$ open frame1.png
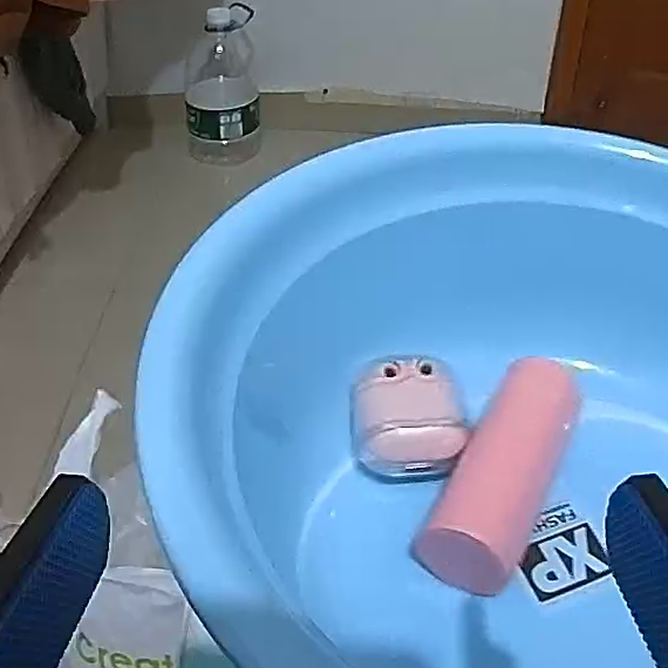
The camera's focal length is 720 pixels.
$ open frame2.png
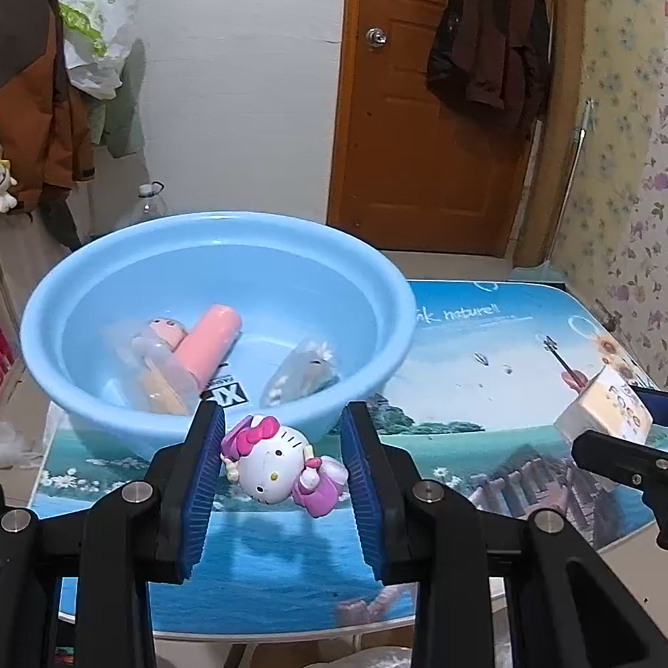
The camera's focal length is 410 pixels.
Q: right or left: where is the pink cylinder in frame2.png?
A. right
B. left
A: B.
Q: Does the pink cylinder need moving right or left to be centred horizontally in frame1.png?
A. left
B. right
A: A.
